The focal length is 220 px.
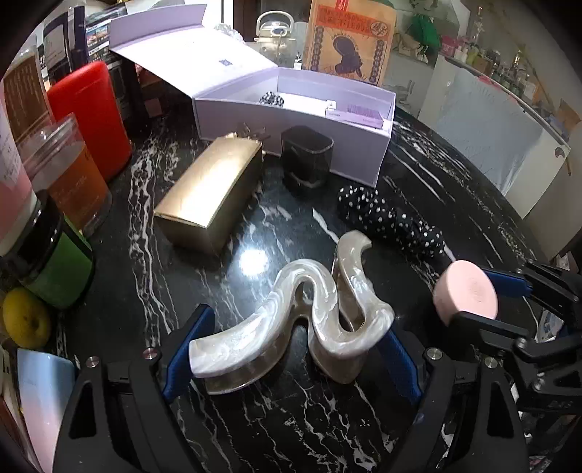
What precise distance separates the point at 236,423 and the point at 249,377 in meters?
0.044

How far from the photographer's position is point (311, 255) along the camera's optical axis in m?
0.161

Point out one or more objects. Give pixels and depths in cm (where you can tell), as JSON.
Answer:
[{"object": "gold box", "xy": [211, 192], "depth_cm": 14.0}, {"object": "dark cup-shaped clip", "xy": [307, 158], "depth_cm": 17.4}, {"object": "red canister", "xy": [92, 116]}, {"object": "green-labelled jar", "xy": [54, 265]}, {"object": "lemon", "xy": [26, 321]}]

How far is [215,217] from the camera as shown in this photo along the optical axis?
0.133m

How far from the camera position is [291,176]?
202 millimetres

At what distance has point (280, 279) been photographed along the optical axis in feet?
0.341

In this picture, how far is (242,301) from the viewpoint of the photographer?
0.138 metres

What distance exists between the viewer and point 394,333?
3.37 inches

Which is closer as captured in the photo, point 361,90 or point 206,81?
point 206,81

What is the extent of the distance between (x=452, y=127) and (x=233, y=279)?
970 mm

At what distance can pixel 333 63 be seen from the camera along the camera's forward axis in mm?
302

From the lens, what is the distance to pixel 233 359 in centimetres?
7.5

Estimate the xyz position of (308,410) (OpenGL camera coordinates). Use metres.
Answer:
(0.010, -0.093, -0.101)

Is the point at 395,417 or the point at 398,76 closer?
the point at 395,417

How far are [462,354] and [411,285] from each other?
6.9 centimetres

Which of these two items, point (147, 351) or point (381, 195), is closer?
point (147, 351)

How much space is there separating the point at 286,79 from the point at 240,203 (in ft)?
1.073

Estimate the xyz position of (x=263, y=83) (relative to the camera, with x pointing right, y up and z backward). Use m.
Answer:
(-0.046, 0.281, -0.309)
